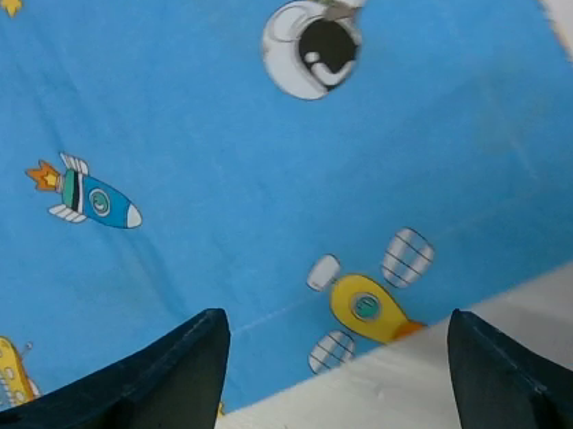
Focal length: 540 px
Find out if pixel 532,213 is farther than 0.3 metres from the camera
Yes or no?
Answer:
No
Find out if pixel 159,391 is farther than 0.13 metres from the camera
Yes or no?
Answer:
No
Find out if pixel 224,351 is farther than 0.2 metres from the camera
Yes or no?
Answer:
No
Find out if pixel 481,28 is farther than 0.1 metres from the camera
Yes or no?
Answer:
Yes
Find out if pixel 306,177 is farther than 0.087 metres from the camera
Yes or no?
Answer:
Yes
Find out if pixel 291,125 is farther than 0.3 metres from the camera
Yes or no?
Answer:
No
